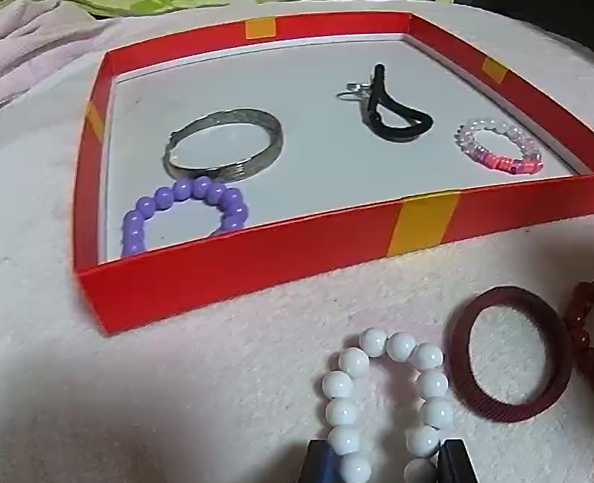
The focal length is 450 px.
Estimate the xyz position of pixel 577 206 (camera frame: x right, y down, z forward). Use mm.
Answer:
(138, -23, 197)

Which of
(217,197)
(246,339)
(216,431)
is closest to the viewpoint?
(216,431)

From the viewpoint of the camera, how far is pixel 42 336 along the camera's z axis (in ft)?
0.525

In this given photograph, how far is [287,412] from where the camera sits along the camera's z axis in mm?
132

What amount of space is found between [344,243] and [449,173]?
8.8cm

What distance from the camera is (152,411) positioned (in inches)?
5.29

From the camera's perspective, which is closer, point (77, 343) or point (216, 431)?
point (216, 431)

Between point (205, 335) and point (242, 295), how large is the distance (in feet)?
0.068

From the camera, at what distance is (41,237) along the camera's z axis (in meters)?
0.206

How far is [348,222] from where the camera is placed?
155mm

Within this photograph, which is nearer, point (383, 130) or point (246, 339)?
point (246, 339)

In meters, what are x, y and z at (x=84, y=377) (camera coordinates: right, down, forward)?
(-0.078, 0.044, 0.145)

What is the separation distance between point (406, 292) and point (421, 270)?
13 mm

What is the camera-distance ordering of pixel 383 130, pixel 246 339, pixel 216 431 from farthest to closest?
pixel 383 130
pixel 246 339
pixel 216 431

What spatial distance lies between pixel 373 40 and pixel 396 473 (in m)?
0.362

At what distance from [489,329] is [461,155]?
0.378ft

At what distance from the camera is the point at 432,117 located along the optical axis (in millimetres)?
263

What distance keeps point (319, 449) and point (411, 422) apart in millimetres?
36

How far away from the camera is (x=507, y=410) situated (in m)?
0.124

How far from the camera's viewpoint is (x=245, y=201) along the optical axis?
20.1 centimetres

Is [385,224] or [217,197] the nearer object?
[385,224]

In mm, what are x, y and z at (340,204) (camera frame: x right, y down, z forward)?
(19, -16, 199)

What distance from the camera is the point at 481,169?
224 mm
